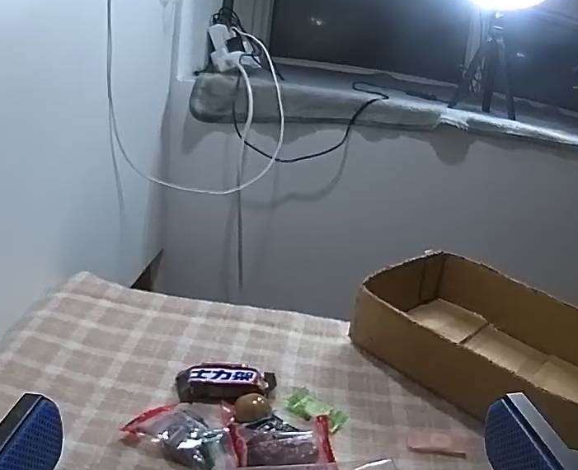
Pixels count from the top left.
**Question:** Depth estimate for the spot at column 150, row 105, please.
**Answer:** around 75.6 centimeters

**Question:** Now find how far the spot at column 150, row 105 is from the spot at column 129, row 241.
**Answer:** around 21.4 centimeters

**Question:** distance camera the spot at column 533, row 104
**Answer:** around 146.8 centimeters

**Question:** Check the photo: how much farther is the spot at column 296, row 39 than the spot at column 514, row 138?
**Answer:** around 72.8 centimeters

**Question:** Taking depth into account, what's the distance between the spot at column 318, row 232 and the spot at column 296, row 39?
**Answer:** around 88.7 centimeters

